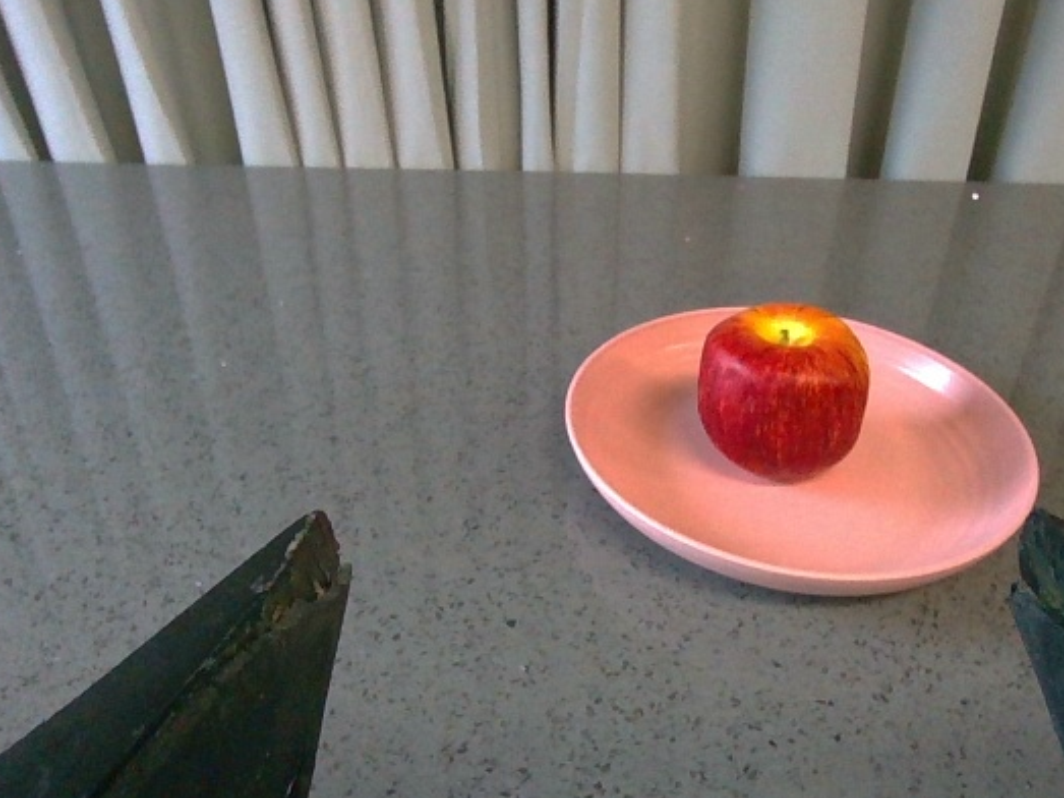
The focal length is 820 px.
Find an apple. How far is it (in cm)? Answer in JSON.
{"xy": [784, 365], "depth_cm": 30.6}
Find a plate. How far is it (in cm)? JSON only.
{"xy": [938, 483], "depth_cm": 33.5}
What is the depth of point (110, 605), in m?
0.28
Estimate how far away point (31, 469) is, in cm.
34.8
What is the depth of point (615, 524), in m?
0.32
